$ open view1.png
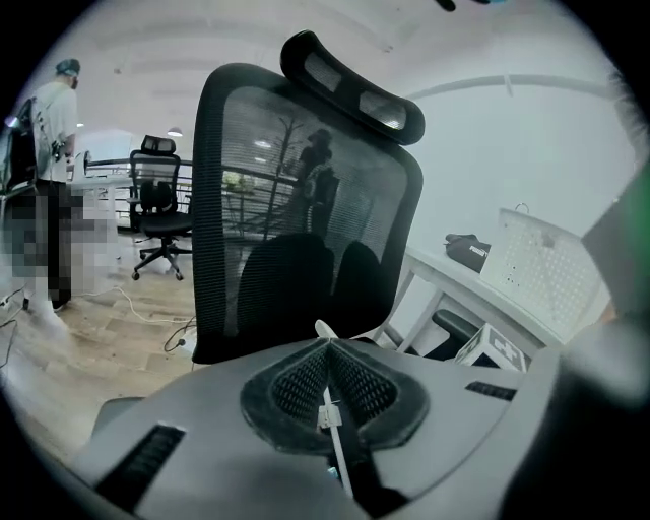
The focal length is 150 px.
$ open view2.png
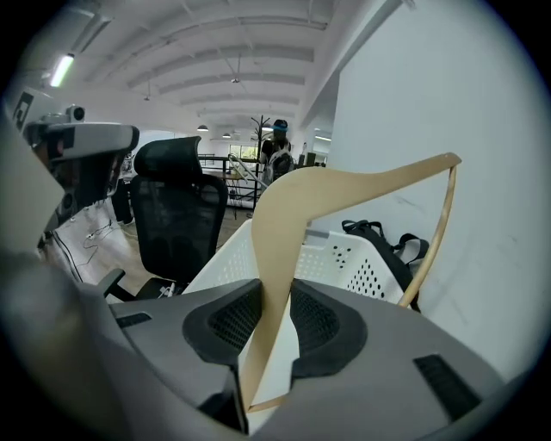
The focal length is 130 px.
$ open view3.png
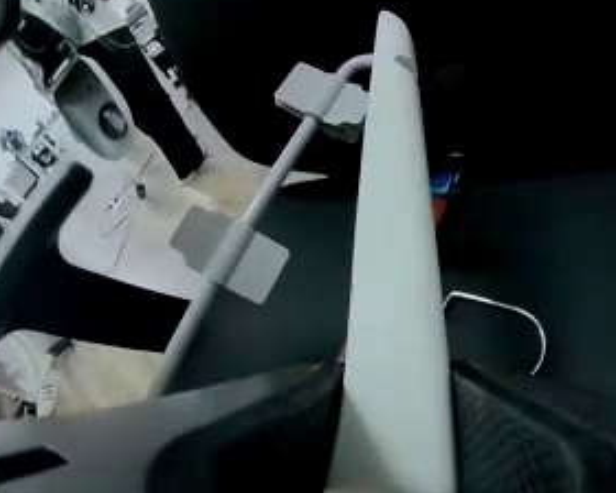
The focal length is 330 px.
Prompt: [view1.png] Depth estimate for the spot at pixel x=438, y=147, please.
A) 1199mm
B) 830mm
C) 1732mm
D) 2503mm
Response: B) 830mm

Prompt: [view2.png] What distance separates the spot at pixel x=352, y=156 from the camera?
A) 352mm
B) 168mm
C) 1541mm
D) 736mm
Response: D) 736mm

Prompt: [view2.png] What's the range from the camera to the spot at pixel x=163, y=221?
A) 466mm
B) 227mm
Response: A) 466mm

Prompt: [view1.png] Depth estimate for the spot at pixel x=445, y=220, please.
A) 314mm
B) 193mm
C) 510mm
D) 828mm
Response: D) 828mm

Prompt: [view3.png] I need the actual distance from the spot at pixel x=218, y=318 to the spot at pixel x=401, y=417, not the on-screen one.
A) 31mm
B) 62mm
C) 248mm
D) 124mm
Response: C) 248mm

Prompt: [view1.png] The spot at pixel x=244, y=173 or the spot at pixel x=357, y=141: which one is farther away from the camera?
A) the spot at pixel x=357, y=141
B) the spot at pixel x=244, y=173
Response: A) the spot at pixel x=357, y=141

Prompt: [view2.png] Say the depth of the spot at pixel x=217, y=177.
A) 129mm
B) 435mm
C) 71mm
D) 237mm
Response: B) 435mm

